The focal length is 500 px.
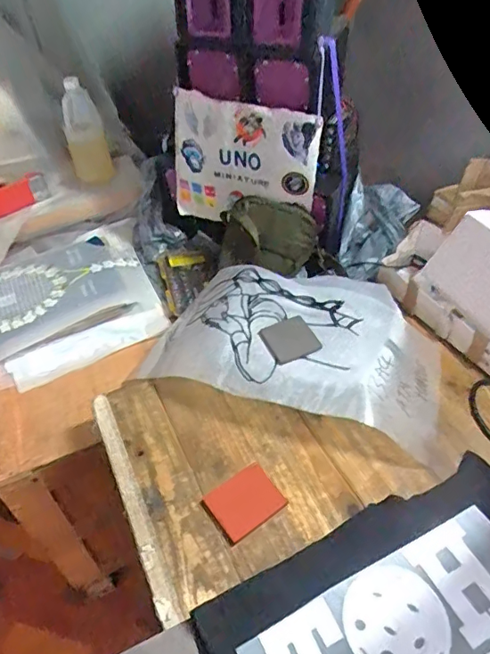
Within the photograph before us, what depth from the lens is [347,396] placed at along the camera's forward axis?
74.7 centimetres

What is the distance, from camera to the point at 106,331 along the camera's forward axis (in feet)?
3.38

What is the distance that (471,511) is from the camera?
0.54 metres

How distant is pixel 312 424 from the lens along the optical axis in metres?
0.77

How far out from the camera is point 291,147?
0.89 m

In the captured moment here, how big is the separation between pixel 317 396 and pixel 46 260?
70.9 centimetres

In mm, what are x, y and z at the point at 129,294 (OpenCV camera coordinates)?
(-244, -69, 1056)

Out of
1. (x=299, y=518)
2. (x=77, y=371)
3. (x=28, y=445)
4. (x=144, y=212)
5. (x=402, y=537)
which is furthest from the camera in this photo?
(x=144, y=212)

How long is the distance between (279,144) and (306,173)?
0.07 meters

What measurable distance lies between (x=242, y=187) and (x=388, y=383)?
0.49 meters

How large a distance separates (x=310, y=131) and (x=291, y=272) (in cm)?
27.5

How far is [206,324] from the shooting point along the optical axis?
33.70 inches

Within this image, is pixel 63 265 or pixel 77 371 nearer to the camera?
pixel 77 371

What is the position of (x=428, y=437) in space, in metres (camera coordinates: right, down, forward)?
(0.271, 0.164, 0.738)

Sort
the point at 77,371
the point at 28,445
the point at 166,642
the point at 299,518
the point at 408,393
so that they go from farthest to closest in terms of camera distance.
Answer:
the point at 77,371 > the point at 28,445 > the point at 408,393 > the point at 299,518 > the point at 166,642

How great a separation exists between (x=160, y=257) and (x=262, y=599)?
79.1cm

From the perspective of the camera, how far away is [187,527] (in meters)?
0.67

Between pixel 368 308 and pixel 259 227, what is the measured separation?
0.934 ft

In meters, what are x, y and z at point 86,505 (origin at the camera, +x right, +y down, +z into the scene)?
(-0.300, 0.339, 0.948)

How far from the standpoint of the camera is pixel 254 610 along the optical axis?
0.48 metres

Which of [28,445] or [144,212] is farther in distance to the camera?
[144,212]

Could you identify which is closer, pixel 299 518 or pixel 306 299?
pixel 299 518

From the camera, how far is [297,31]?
809 mm
